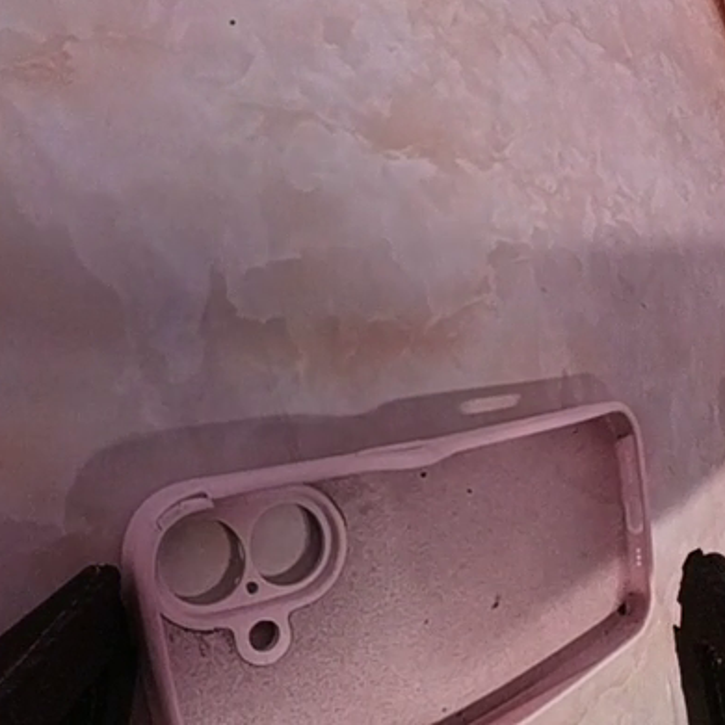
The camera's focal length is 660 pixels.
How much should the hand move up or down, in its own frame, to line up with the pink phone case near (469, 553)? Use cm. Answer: down by 3.7
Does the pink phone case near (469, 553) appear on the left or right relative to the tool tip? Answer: right
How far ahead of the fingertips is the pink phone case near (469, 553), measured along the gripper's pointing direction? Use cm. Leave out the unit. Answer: 4.2
